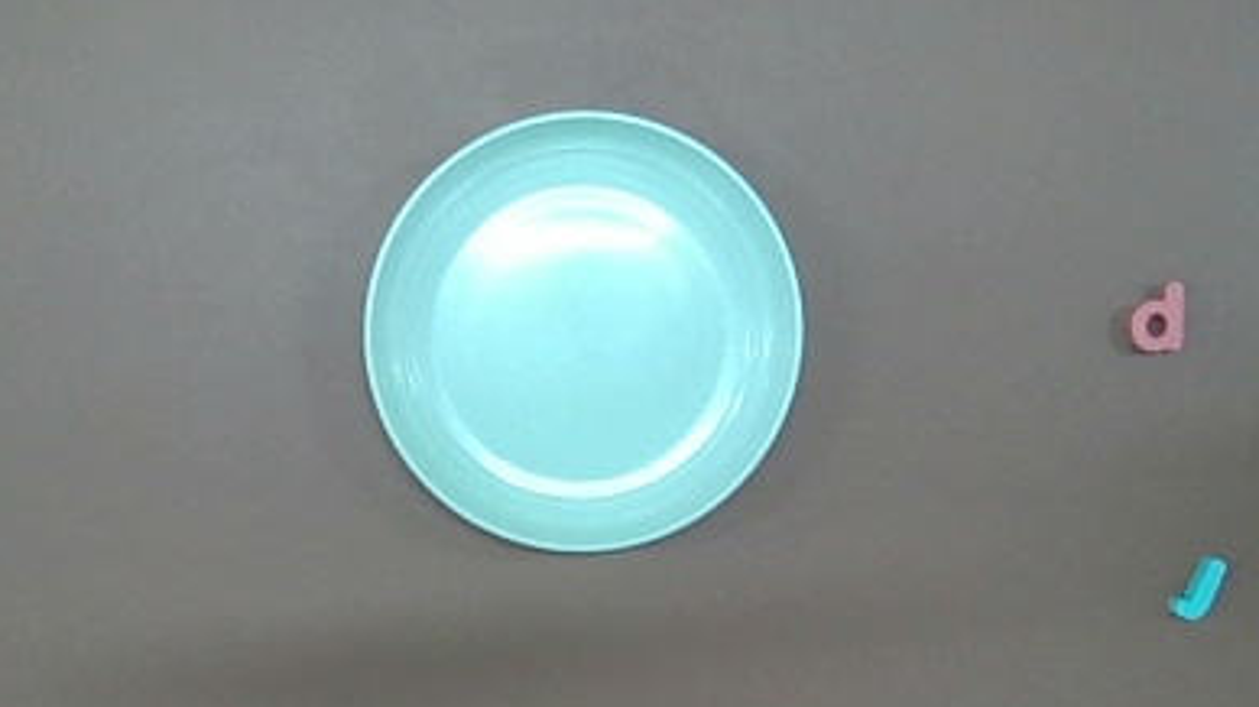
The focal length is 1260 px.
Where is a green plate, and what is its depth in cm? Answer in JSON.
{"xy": [588, 290], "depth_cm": 58.5}
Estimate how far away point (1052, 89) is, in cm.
58.3
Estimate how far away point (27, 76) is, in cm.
57.1
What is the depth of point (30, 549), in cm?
59.7
